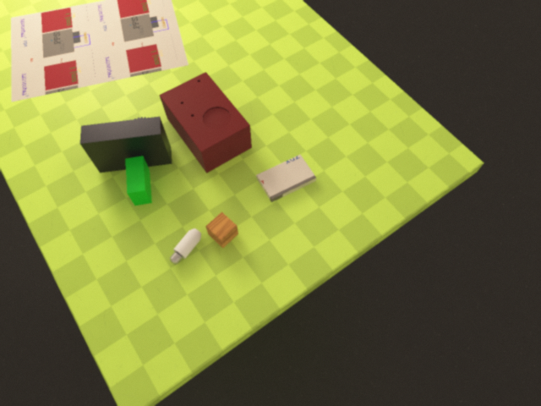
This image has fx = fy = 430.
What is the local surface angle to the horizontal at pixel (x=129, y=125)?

0 degrees

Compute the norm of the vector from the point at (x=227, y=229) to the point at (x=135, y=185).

14.4 centimeters

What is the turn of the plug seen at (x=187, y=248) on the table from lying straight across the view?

56 degrees

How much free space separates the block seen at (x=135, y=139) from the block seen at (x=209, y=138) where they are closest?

2.1 centimeters

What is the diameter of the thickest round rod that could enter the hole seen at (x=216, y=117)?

4.1 centimeters

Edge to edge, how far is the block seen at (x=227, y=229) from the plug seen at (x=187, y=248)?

0.9 centimeters

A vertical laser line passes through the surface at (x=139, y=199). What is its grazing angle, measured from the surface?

0 degrees

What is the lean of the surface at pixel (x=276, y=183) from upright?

90 degrees

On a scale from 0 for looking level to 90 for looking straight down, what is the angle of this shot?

63 degrees

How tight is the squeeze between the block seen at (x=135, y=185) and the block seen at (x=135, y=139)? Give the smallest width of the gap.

0.6 centimeters

